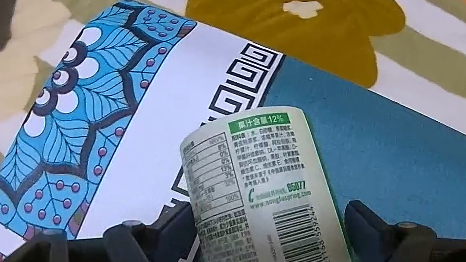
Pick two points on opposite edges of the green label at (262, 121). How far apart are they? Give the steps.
Real size ≈ 2.3 cm
Opposite edges: (229, 127), (289, 117)
Apparent size = √((289 − 229)² + (127 − 117)²) = 61 px
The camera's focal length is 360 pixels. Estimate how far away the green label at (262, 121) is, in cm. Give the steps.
Depth = focal length × real size / apparent size = 360 × 2.3 / 61 = 13.6 cm
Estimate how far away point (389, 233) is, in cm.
10.6
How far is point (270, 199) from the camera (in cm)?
12.5
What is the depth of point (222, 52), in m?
0.220
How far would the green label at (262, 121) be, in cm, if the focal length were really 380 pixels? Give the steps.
Depth = focal length × real size / apparent size = 380 × 2.3 / 61 = 14.3 cm
